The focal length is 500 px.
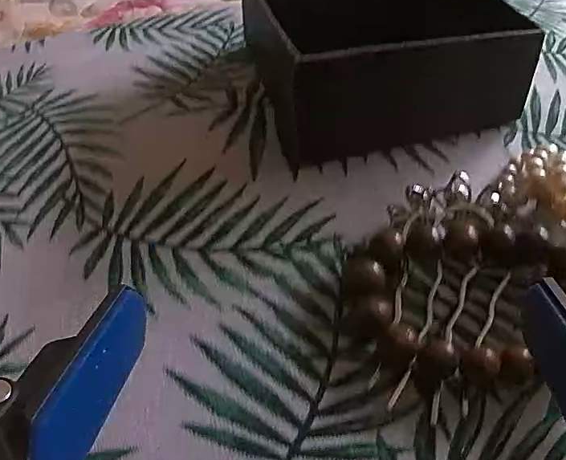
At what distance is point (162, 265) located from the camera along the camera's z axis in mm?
189

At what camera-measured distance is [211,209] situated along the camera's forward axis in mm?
208

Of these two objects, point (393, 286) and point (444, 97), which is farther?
point (444, 97)

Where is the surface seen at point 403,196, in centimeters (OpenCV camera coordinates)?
(5.2, -1.4, 20.9)

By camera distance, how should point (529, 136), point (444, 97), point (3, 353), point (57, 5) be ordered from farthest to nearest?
point (57, 5)
point (529, 136)
point (444, 97)
point (3, 353)

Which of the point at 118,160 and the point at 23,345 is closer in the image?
the point at 23,345

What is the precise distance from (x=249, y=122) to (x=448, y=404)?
0.544 feet

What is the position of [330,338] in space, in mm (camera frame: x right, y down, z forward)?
(16, 37, 167)

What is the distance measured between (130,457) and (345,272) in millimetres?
97

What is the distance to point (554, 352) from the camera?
91mm

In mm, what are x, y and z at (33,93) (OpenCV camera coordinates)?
(-160, -79, 276)

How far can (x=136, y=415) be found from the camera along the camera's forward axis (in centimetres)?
14.9

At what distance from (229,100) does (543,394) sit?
0.681ft

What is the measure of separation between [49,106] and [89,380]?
22.6 cm

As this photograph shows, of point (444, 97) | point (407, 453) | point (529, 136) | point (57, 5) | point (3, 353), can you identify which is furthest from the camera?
point (57, 5)

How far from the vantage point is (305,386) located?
0.156 m

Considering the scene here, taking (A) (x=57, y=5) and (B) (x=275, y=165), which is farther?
(A) (x=57, y=5)

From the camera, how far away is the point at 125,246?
19.6 cm

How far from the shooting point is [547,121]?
0.241m

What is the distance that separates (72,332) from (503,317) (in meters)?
0.157

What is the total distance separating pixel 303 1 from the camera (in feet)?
0.909

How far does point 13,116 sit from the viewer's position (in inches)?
10.22
